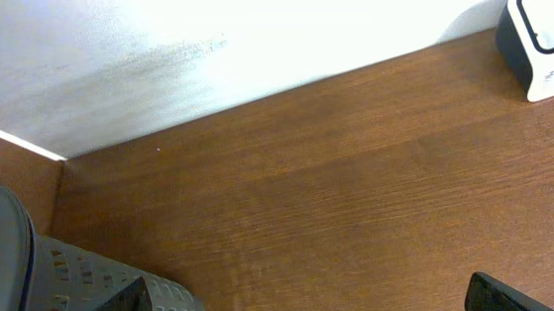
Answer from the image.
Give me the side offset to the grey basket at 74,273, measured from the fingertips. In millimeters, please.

left 173 mm

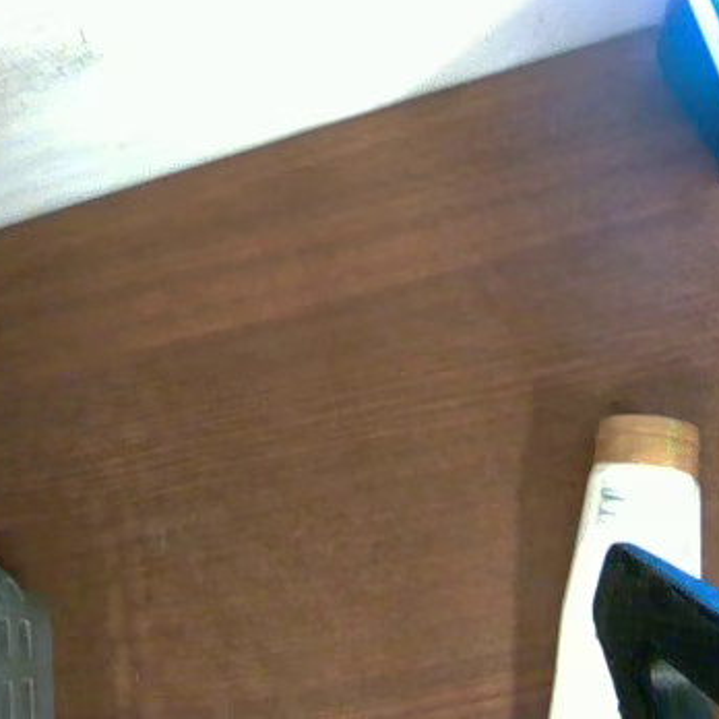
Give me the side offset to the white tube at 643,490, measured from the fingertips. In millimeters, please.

right 187 mm

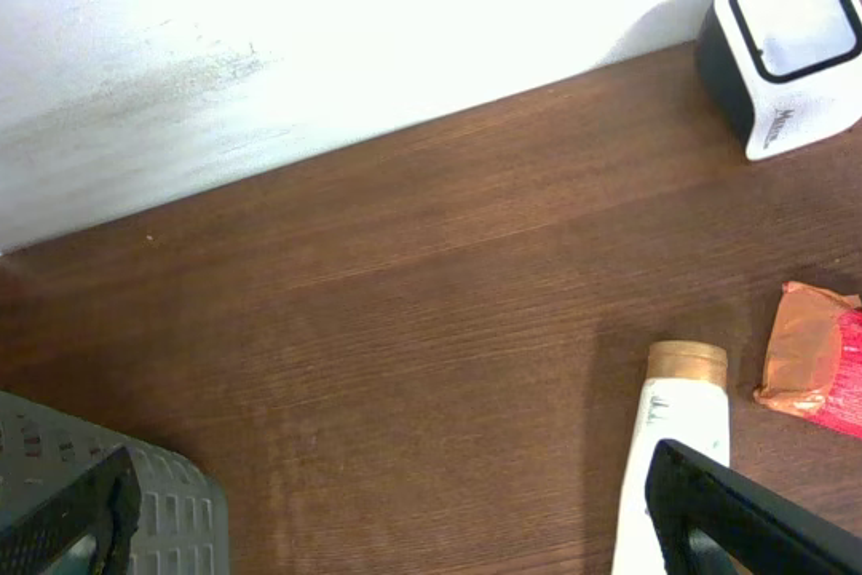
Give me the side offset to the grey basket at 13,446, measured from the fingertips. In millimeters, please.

left 171 mm

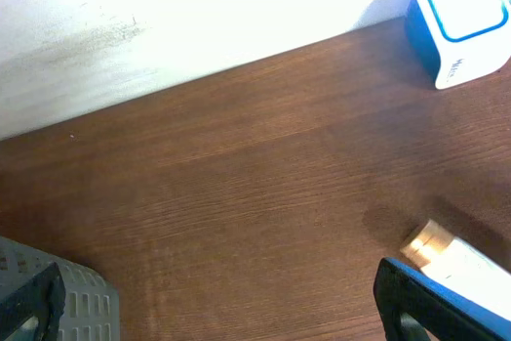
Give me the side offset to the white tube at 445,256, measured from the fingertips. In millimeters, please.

right 232 mm

